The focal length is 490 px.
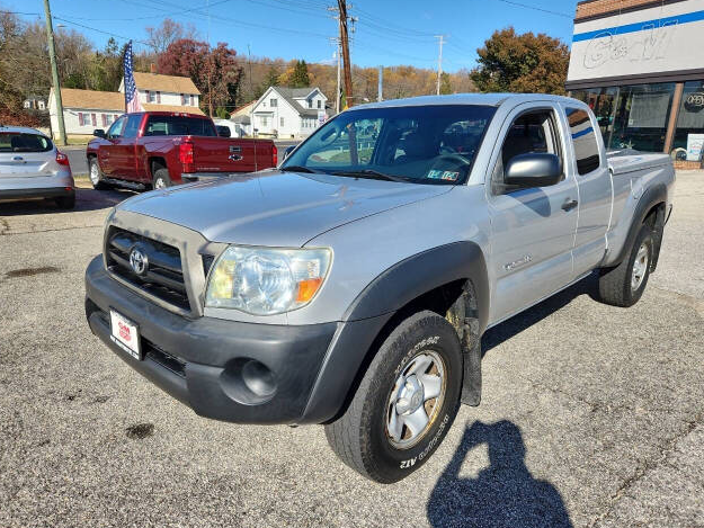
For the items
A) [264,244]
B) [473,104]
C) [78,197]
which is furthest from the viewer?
[78,197]

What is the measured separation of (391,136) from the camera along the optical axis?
10.8 feet

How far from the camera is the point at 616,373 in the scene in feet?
11.1

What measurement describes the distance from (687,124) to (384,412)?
20.4 metres

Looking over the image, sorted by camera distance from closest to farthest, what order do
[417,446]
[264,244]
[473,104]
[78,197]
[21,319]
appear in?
[264,244]
[417,446]
[473,104]
[21,319]
[78,197]

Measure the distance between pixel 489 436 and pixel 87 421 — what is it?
2.21 meters

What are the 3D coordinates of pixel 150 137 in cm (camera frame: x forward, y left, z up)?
(933, 384, 240)

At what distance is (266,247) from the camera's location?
1.92 metres

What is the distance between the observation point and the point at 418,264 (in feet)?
6.98

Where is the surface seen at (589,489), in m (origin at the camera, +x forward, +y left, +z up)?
(2.28, -1.11, -1.05)

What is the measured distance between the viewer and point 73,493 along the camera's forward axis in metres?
2.18

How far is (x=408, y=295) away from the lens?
207 cm

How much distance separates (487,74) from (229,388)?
140 ft

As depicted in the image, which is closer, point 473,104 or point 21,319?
point 473,104

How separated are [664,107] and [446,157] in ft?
63.6

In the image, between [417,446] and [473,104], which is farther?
[473,104]

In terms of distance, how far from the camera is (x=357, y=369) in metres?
1.97

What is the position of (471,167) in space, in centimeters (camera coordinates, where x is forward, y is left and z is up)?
(268, -65, 53)

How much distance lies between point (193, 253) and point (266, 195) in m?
0.62

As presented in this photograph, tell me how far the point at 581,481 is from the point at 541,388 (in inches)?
35.0

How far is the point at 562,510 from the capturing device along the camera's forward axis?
85.2 inches

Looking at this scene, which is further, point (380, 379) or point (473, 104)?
point (473, 104)

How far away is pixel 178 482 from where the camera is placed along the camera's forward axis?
7.50ft
